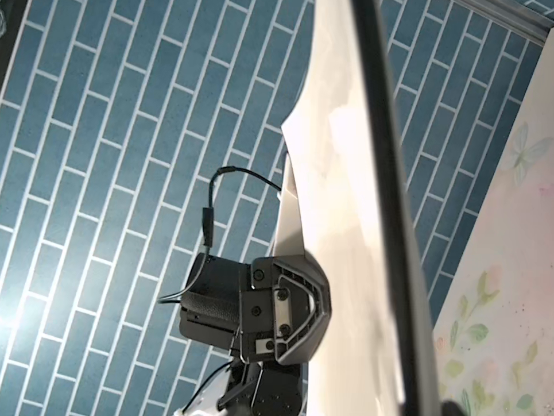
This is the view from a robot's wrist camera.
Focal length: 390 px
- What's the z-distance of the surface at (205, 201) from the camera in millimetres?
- 727mm.
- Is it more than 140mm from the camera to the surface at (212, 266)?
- Yep.
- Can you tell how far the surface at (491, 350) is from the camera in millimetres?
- 514mm.
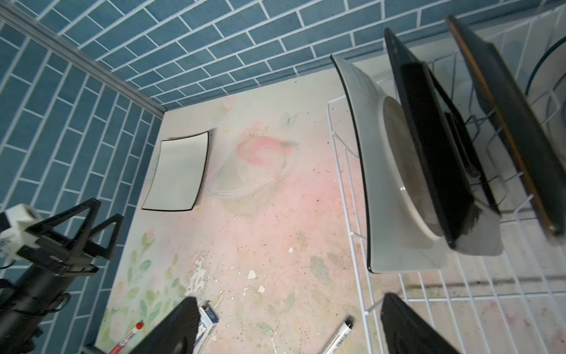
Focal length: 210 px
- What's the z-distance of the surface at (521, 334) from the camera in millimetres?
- 249mm.
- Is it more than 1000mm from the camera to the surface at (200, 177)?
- Nope.
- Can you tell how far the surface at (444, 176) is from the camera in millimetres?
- 164mm.
